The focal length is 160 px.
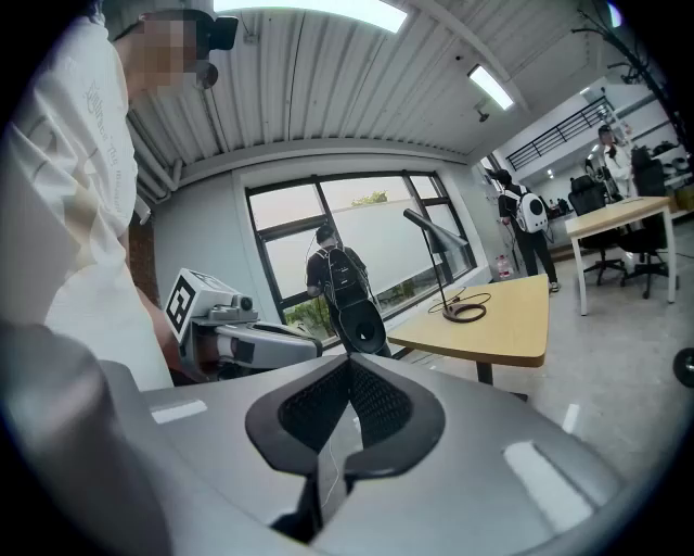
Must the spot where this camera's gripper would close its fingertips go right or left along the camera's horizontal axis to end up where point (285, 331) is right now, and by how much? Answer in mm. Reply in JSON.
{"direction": "left", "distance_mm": 71}

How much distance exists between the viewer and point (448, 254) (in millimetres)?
2803

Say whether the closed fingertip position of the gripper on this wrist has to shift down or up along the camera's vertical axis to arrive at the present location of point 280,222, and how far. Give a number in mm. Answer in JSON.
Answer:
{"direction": "up", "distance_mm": 715}

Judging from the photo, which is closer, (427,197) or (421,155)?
(421,155)

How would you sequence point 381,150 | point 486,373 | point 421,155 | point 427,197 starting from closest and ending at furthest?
1. point 486,373
2. point 381,150
3. point 421,155
4. point 427,197

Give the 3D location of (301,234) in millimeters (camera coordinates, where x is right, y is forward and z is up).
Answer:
(-603, 1984, 502)

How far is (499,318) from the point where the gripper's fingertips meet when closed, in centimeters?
64.4

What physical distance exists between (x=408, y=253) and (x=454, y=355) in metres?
2.21

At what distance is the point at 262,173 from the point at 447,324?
2.32 metres

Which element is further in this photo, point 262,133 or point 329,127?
point 329,127

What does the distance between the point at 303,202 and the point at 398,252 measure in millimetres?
1560

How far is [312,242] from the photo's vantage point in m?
2.01

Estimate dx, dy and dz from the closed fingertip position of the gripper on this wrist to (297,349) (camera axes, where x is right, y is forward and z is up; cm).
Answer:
(-4.1, 3.1, -1.6)

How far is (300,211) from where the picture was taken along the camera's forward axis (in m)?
2.05

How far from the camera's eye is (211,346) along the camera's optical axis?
11.8 cm

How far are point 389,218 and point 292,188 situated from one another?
152.5cm

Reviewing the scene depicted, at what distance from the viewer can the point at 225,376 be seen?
13.3 cm

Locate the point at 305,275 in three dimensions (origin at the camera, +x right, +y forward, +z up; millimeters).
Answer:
(-537, 1927, -17)

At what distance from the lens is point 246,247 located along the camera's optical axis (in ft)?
4.82

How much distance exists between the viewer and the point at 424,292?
2.50 meters

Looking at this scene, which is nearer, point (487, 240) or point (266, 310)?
point (266, 310)

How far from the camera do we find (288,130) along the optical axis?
1.52 m

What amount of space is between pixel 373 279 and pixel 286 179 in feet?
6.03

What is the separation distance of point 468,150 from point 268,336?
16.499ft

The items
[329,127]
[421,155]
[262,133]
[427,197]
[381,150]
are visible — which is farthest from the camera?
[427,197]

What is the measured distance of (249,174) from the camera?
1.59m

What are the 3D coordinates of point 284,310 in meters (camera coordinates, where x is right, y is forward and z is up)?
(-0.760, 1.805, -0.421)
